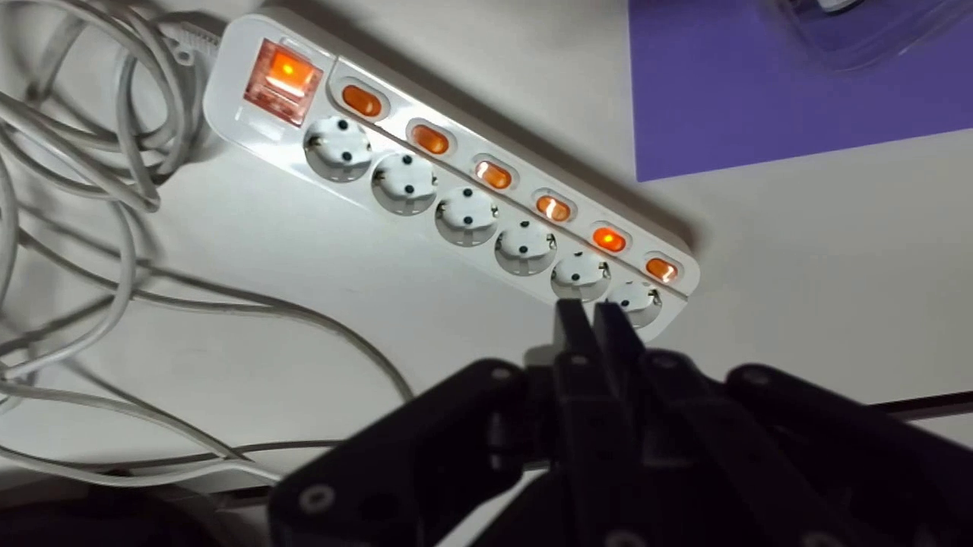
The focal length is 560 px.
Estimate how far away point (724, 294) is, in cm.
41.5
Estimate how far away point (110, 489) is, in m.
0.516
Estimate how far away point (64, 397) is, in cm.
43.9
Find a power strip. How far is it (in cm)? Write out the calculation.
Pixel: (319, 109)
Edges: (218, 53), (683, 307)
Apparent size = √((683 − 218)² + (307 − 53)²) = 530 px
Physical size ≈ 31.2 cm
Depth = focal length × physical size ÷ apparent size = 560 × 31.2 ÷ 530 = 33.0 cm
